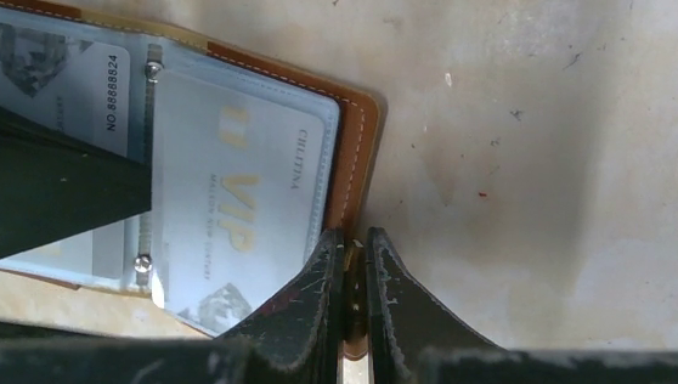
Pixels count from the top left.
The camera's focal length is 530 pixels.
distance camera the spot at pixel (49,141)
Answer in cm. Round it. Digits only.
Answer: 15
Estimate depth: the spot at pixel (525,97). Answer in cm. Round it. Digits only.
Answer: 12
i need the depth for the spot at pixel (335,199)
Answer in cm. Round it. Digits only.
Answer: 15
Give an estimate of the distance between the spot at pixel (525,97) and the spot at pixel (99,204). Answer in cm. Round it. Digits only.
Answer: 13
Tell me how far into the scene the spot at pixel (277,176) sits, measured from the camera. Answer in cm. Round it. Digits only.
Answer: 15
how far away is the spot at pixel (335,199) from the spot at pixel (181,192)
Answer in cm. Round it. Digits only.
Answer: 5
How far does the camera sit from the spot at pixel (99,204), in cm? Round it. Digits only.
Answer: 17
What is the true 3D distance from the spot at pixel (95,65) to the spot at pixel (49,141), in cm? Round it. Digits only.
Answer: 3
